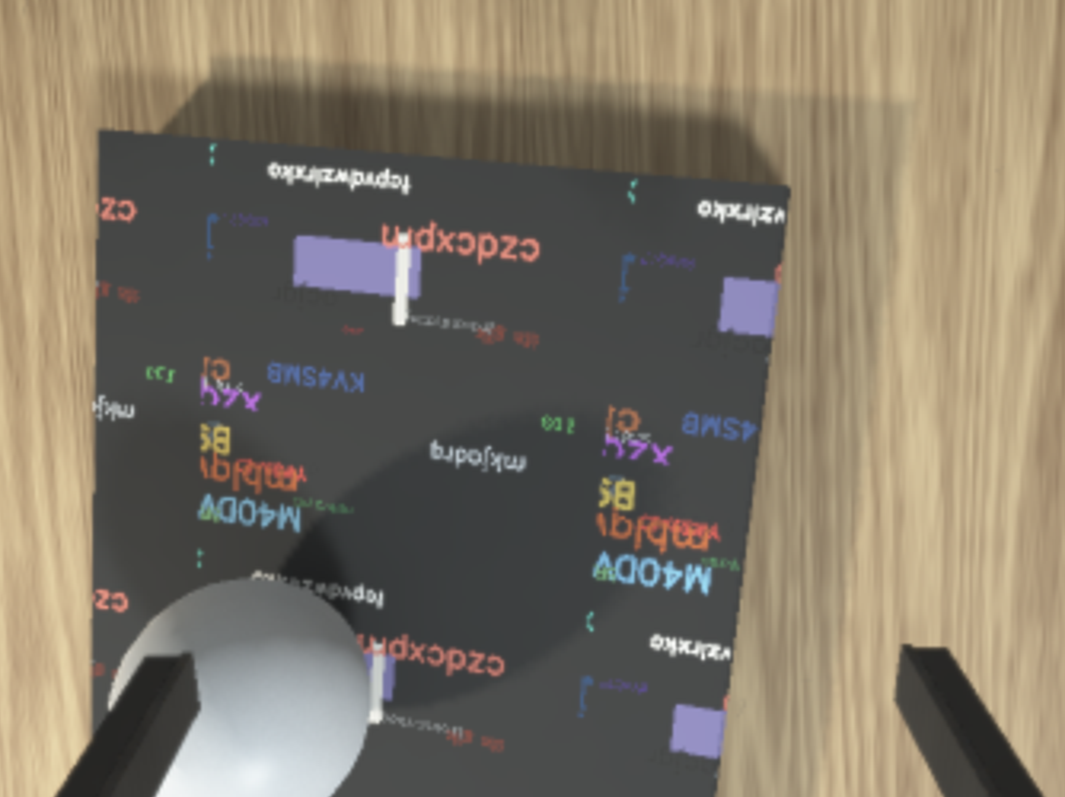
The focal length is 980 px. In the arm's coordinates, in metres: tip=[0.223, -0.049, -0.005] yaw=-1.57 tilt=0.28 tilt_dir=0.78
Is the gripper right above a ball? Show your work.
Ball: at (256, 706)
Spot straight below the gripper: (625, 505)
Gap right in the picture ≈ -0.069 m
Gap up in the picture ≈ -0.031 m
Picture right, in the arm's axes = (cos(yaw), sin(yaw)) = (cos(-1.57), sin(-1.57)) = (0.001, -1.000)
Picture up, in the arm's axes = (-sin(yaw), cos(yaw)) = (1.000, 0.001)
Move = gap right × picture right + gap up × picture up = -0.069 × (0.001, -1.000) + (-0.031) × (1.000, 0.001) = (-0.031, 0.069) m
Goal = tip + move = (0.223, -0.049) + (-0.031, 0.069) = (0.192, 0.020) m
Distance to move = √((-0.031)² + 0.069²) = 0.076 m
Lined up (within 0.02 m)? 0.076 ≥ 0.02, so no
